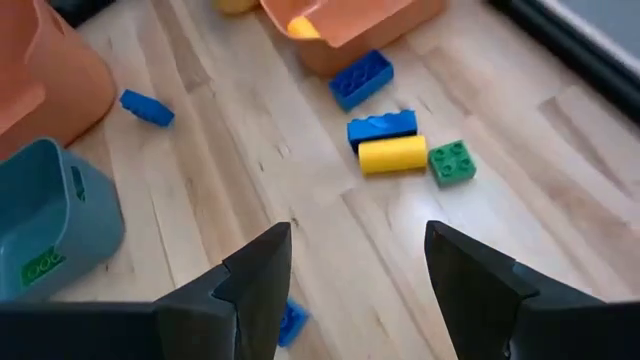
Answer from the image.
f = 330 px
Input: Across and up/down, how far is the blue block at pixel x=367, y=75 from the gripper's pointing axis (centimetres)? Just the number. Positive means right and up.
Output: +3.5, +4.1
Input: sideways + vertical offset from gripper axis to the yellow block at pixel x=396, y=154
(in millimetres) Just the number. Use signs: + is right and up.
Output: +54, -24
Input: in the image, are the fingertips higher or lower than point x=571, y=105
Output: lower
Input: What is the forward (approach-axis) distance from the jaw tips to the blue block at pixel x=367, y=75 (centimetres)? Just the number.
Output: 26.7
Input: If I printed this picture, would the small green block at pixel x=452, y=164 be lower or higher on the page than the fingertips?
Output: higher
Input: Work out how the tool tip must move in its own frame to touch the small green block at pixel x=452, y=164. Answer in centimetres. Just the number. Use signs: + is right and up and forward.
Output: +10.1, -2.9, +17.5
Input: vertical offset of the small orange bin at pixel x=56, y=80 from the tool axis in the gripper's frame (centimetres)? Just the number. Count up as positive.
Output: +3.5
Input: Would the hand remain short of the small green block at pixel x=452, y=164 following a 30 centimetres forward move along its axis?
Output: no
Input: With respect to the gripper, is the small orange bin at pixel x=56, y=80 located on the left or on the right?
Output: left
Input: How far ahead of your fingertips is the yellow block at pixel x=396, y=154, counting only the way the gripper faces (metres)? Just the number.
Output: 0.187
